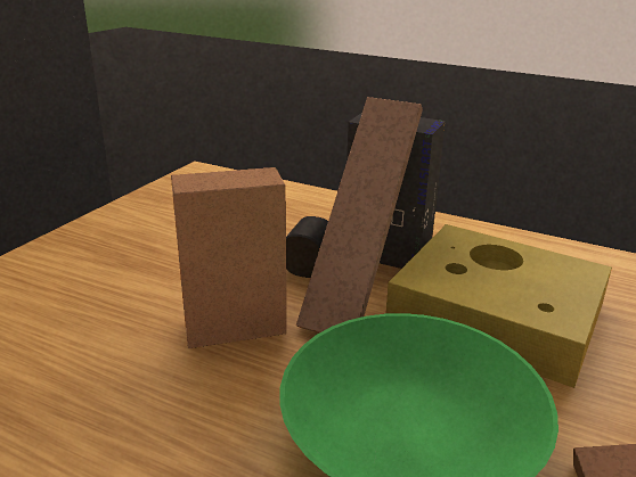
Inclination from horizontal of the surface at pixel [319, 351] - 55 degrees
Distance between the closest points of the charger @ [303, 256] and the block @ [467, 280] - 7.9 centimetres
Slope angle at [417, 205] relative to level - 90 degrees
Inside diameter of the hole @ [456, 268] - 1.9 centimetres
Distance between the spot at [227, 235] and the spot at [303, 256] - 13.3 centimetres
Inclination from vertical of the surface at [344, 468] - 55 degrees
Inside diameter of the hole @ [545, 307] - 1.2 centimetres
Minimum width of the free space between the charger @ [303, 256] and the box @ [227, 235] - 5.7 centimetres
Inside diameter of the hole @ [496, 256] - 4.7 centimetres
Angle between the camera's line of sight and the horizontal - 28 degrees
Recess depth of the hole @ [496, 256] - 1.6 centimetres
